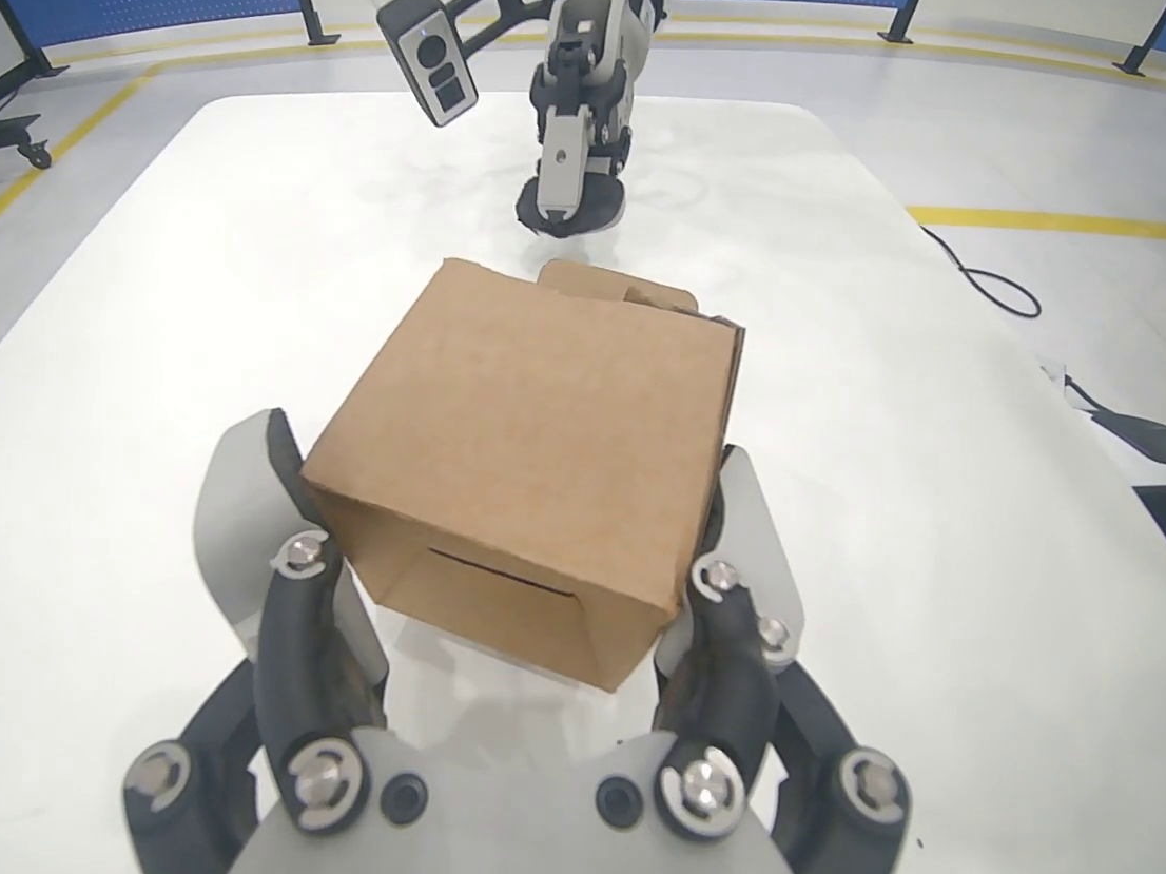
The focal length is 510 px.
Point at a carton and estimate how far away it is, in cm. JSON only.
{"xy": [523, 447], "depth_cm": 10.3}
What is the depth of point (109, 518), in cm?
20.7
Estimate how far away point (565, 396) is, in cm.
11.0
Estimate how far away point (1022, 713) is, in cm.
16.3
